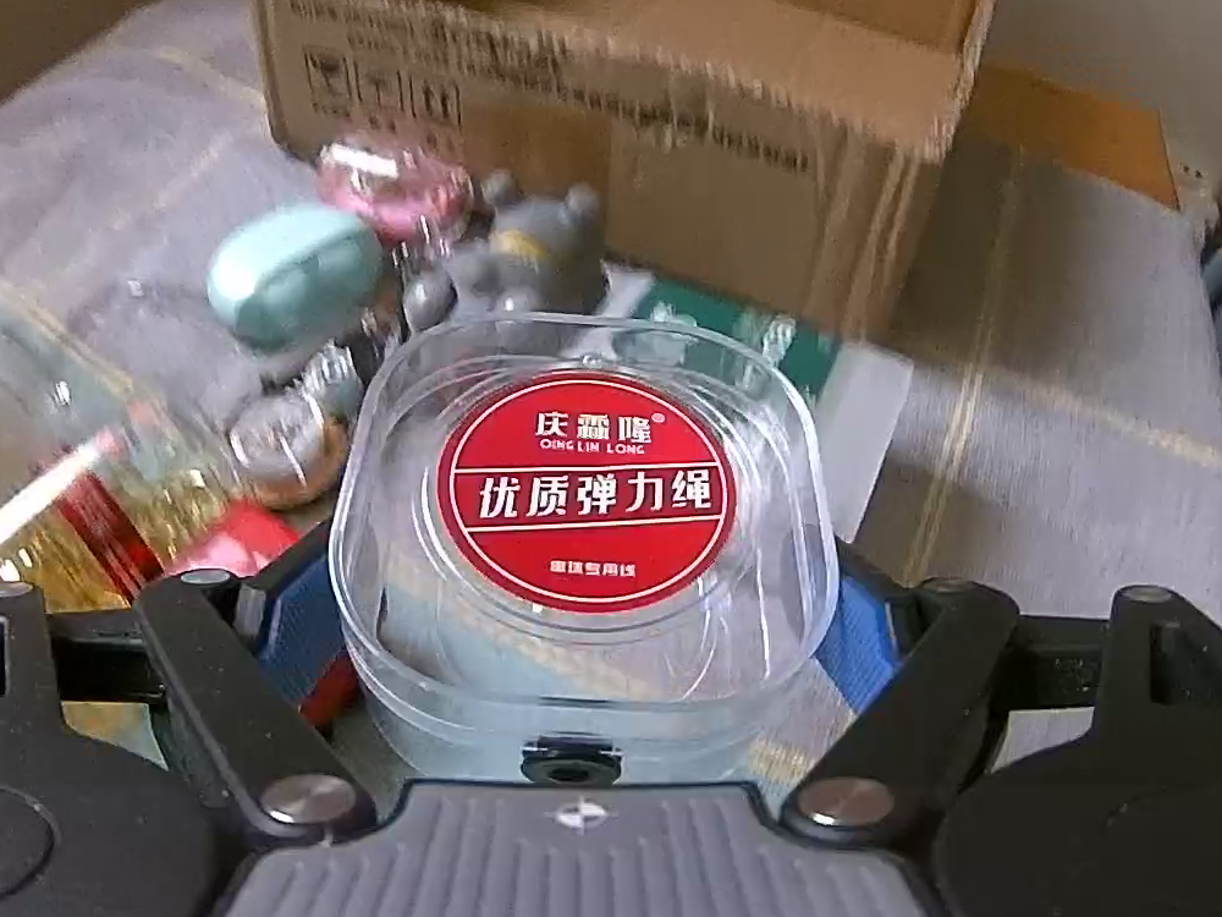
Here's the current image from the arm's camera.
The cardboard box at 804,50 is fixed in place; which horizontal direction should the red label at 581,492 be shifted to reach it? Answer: Right.
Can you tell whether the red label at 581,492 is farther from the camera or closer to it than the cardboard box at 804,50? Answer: Closer.
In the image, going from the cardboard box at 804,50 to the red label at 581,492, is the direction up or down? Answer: Down.
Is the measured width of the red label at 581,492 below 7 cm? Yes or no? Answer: Yes.
